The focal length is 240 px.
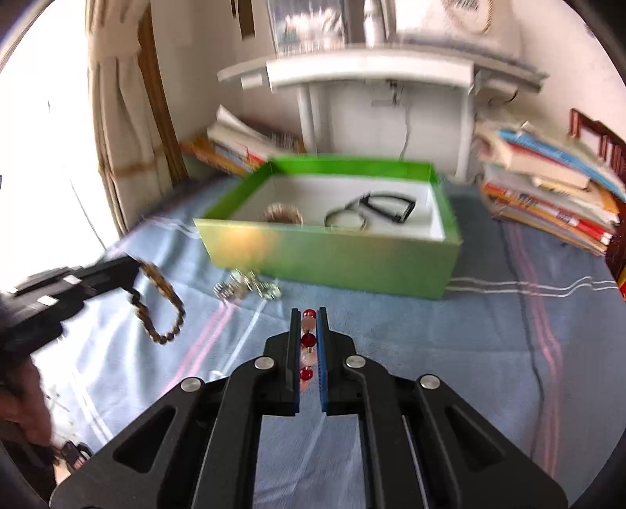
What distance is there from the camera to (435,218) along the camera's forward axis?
282 millimetres

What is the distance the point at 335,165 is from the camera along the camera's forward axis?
1.199ft

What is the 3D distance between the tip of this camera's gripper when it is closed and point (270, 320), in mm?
110

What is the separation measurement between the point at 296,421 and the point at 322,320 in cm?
10.4

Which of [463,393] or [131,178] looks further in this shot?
[131,178]

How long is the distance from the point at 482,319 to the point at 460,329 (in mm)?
31

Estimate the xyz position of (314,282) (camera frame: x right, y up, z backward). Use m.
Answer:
(0.005, -0.030, -0.255)

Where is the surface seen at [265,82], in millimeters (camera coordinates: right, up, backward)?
(-64, 249, -279)

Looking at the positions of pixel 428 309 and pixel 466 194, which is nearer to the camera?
pixel 428 309

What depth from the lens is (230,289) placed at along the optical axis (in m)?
0.265

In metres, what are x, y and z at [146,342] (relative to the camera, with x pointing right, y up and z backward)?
(-0.184, -0.099, -0.212)

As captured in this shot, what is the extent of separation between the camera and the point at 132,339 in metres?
0.214

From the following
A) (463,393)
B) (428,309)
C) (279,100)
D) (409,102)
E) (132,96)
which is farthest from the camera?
(279,100)

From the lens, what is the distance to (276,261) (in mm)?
252

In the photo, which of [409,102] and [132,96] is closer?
[132,96]

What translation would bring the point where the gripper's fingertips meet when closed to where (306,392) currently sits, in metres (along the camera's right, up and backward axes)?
(-0.004, -0.072, -0.038)

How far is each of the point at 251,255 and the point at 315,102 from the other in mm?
412

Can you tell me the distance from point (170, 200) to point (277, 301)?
0.424 metres

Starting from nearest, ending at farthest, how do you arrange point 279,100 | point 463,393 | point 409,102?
point 463,393, point 409,102, point 279,100

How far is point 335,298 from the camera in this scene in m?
0.239

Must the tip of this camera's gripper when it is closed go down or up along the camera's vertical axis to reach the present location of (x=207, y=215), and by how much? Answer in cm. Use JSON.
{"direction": "up", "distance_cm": 8.3}

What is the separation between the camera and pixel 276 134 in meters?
0.532

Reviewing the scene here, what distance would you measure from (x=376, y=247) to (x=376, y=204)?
171mm

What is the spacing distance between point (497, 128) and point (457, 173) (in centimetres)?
21.5

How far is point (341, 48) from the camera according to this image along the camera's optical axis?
20.0 cm

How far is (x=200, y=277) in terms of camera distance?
0.942ft

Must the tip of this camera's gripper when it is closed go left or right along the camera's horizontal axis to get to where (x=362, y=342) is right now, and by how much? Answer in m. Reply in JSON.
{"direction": "right", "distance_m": 0.045}
